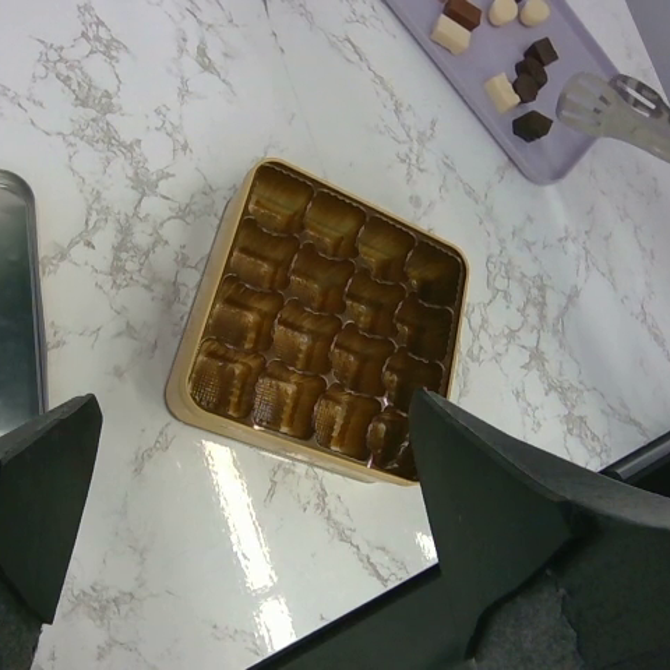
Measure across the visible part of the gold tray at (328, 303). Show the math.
Physical size: about 18.5 cm
Edges: (284, 455), (369, 204)
Apparent size = sqrt((369 - 284)^2 + (455 - 204)^2) = 265 px
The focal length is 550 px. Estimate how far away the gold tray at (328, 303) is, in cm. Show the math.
Depth = focal length * physical size / apparent size = 550 * 18.5 / 265 = 38.4 cm
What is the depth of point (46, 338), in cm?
34.6
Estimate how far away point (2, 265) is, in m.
0.343
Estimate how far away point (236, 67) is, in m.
0.442
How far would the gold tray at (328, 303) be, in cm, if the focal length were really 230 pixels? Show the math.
Depth = focal length * physical size / apparent size = 230 * 18.5 / 265 = 16.1 cm
